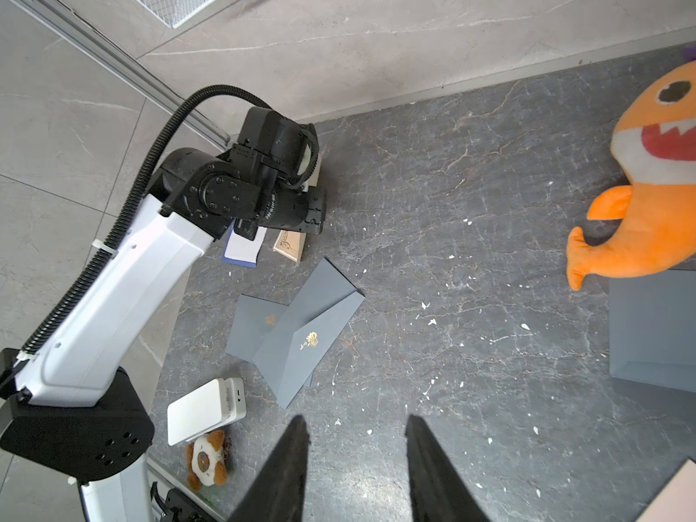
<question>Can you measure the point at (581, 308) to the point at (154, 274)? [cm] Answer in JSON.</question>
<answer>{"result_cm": 44.7}</answer>
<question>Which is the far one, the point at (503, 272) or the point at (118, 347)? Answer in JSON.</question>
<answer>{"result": "point at (503, 272)"}</answer>
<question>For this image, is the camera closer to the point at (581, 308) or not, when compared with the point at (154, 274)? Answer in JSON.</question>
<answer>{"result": false}</answer>
